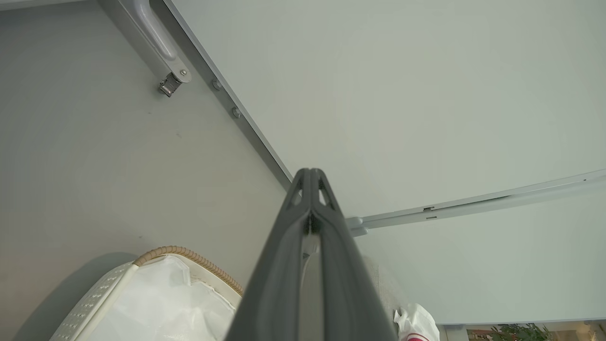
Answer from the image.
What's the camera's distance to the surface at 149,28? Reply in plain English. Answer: The depth at the surface at 149,28 is 18.3 inches.
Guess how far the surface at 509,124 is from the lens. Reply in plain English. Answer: The camera's distance to the surface at 509,124 comes out to 22.3 inches.
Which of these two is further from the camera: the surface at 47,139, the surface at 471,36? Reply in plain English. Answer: Of the surface at 47,139 and the surface at 471,36, the one farther from the camera is the surface at 471,36.
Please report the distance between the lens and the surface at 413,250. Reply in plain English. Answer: The camera is separated from the surface at 413,250 by 36.1 inches.
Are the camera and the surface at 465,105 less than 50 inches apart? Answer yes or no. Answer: yes
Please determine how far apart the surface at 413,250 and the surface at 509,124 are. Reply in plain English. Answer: Taking depth into account, the surface at 413,250 and the surface at 509,124 are 22.4 inches apart.
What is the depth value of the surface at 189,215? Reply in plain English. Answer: The estimated depth of the surface at 189,215 from the camera is 20.4 inches.
